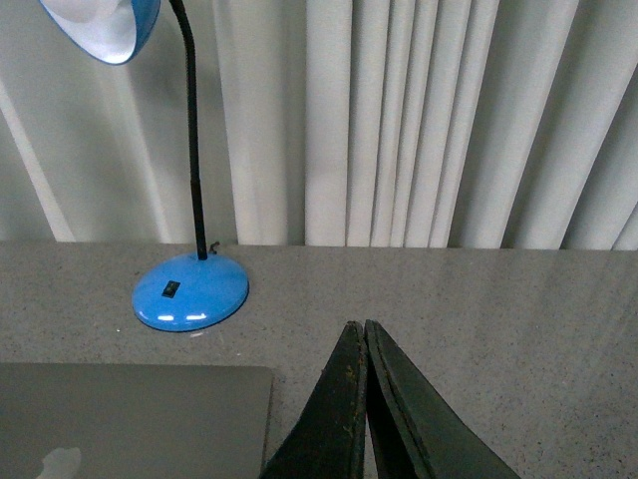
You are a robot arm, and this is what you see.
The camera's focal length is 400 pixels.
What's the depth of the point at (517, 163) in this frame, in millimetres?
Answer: Depth: 517 millimetres.
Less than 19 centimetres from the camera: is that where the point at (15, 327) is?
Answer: no
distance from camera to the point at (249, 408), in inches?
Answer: About 14 inches.
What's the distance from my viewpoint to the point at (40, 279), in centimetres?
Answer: Close to 52 centimetres.
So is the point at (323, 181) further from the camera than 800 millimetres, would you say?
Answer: no
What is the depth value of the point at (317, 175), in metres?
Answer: Close to 0.53 metres.
